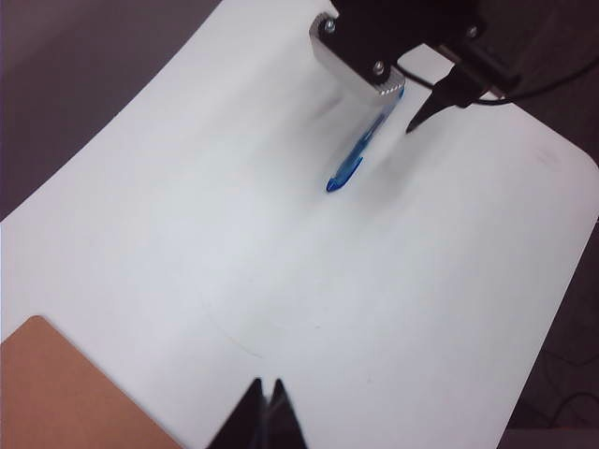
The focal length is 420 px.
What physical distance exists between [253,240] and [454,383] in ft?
0.695

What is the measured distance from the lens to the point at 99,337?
33.4cm

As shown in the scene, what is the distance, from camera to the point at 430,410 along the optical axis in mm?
353

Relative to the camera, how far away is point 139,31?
22.07 inches

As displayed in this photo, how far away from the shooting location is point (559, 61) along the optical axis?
1.369m

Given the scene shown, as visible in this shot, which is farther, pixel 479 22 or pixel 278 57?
pixel 278 57

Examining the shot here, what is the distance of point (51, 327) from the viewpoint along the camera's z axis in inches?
12.93

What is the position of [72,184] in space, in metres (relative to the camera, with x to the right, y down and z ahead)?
(-0.204, -0.036, 0.371)

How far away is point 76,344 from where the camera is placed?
0.330 meters

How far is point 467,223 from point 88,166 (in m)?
0.356

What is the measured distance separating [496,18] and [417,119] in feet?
4.196

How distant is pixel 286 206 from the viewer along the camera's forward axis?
0.393 m

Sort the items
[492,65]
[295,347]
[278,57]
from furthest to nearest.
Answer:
[278,57] → [295,347] → [492,65]

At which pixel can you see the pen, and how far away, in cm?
(357, 155), 41.6 cm

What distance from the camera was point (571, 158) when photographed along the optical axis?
0.462 metres

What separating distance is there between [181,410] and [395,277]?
209 millimetres

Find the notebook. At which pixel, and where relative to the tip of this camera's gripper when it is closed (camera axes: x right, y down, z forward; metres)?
(56,394), offset (-0.175, 0.086, 0.219)

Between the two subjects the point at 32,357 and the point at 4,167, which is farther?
the point at 4,167

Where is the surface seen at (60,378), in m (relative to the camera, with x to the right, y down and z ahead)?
(-0.184, 0.114, 0.318)
